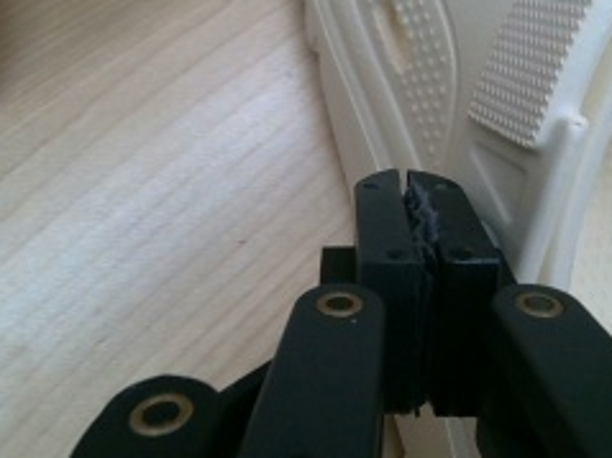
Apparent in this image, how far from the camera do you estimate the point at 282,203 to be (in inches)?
5.91

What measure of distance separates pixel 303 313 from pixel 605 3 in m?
0.06

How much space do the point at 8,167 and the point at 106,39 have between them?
4.2cm

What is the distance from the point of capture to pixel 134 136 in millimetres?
148

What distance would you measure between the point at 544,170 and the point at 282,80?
0.09m

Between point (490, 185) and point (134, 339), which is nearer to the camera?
point (490, 185)

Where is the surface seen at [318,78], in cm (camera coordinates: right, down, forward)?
(0.4, -4.3, 15.8)

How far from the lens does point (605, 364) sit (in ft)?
0.20

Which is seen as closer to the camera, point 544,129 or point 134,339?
point 544,129

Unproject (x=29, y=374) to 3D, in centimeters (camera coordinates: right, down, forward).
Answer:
(-6.4, 3.4, 13.5)

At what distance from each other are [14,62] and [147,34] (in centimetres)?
3.4

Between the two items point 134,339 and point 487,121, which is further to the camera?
point 134,339

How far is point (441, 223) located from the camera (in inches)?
3.39

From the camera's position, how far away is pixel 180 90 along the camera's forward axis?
153 mm

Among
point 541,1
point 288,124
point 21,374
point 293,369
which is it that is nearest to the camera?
point 293,369

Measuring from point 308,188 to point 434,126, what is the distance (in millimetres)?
51

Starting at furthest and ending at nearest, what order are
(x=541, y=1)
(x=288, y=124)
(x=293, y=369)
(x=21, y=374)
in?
(x=288, y=124)
(x=21, y=374)
(x=541, y=1)
(x=293, y=369)

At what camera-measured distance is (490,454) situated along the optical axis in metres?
0.07

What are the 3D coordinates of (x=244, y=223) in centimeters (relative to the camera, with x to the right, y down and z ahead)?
(-1.6, -0.1, 14.8)

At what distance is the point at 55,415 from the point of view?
0.439ft

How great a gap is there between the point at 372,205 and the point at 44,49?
0.351ft

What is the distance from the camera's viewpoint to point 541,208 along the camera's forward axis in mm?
82

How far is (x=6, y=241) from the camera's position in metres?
0.14
